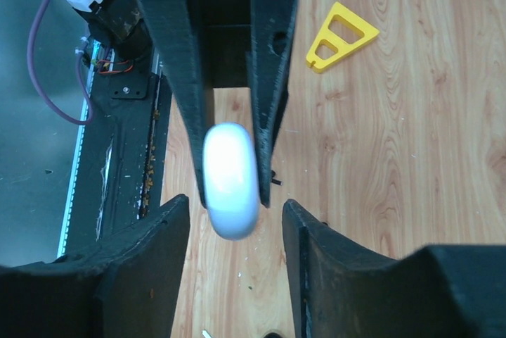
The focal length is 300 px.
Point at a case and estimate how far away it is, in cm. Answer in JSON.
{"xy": [231, 179], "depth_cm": 12.3}
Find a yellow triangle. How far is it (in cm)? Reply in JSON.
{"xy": [340, 36], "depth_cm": 54.0}
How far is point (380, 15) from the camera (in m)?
0.542
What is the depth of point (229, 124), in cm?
13.5
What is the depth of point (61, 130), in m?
0.534
